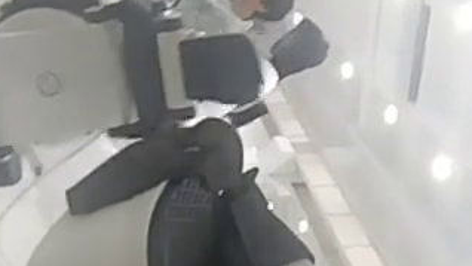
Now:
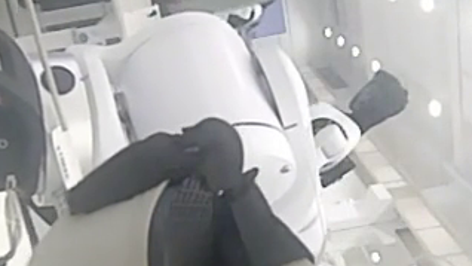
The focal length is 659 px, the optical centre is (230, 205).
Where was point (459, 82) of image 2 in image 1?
[374, 48]
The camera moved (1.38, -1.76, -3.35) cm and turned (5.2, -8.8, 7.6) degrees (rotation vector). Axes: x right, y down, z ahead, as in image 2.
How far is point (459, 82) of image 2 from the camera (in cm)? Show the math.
Match in image 1: (374, 48)
Lens distortion: small
Without the rotation = (374, 48) rotated by (-5.2, 8.8, -7.6) degrees = (461, 80)
Shift in x = 461 − 459 = 2 px, too small to triangulate
Depth by eye ≈ 740.7 cm
